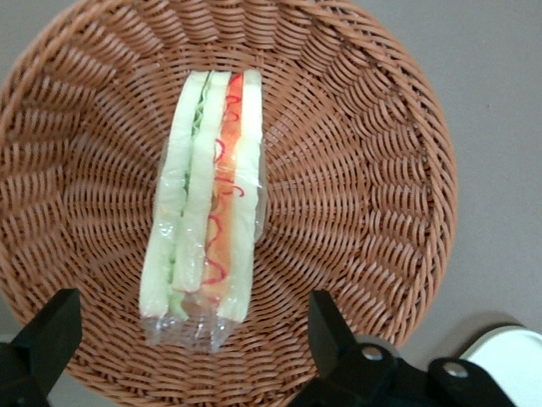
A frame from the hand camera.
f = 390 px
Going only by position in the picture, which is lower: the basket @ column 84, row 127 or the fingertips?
The fingertips are lower in the picture.
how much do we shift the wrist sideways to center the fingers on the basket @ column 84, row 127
8.6cm to the left, more or less.
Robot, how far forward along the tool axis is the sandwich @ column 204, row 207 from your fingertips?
2.6cm in the pointing direction.
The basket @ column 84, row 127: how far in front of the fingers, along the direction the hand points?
11.8cm along the approach axis.
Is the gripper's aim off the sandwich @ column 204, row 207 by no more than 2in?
Yes
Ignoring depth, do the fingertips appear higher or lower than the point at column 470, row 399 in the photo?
The fingertips are higher in the photo.
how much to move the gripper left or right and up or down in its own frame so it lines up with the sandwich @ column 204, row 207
Shift 0.2cm to the right and 3.2cm up.
